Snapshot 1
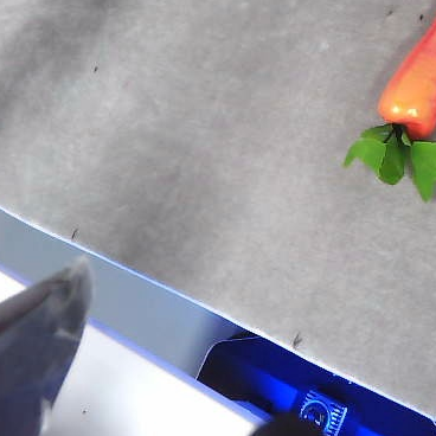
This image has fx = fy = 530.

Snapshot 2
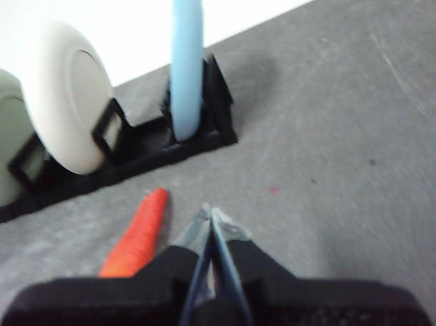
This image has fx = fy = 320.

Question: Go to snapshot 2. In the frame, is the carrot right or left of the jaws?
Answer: Left.

